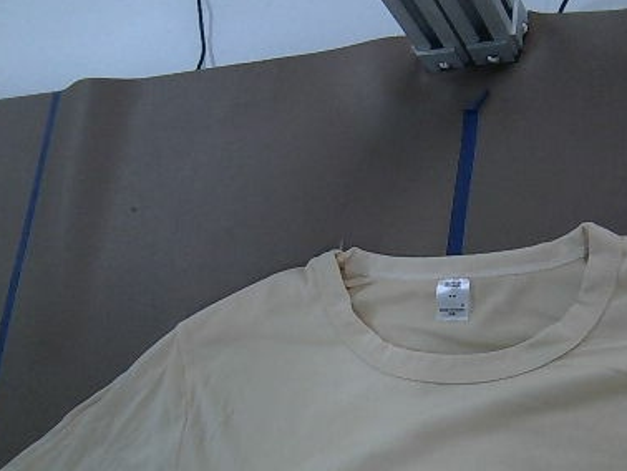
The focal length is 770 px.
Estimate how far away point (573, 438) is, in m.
0.416
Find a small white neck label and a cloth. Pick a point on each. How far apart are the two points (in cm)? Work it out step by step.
Small white neck label: pixel (455, 289), depth ≈ 46.8 cm
Cloth: pixel (377, 470), depth ≈ 46.2 cm
Difference across the image ≈ 11.9 cm
Depth difference = 46.8 − 46.2 = 0.6 cm
Total distance = √(difference across the image² + depth difference²) = √(11.9² + 0.6²) = 11.9 cm
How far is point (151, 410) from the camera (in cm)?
55.0
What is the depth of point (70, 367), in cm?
60.0
